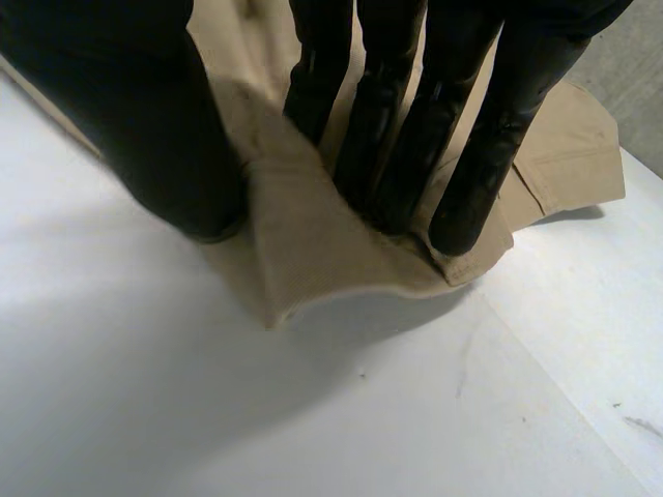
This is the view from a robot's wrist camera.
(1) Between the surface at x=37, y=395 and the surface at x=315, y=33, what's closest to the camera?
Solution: the surface at x=37, y=395
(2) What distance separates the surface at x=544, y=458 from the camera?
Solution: approx. 5.1in
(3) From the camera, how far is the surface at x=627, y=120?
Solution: approx. 22.1in
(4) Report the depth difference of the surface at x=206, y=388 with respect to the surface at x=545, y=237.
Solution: approx. -5.4in
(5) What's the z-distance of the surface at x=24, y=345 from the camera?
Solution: approx. 3.6in
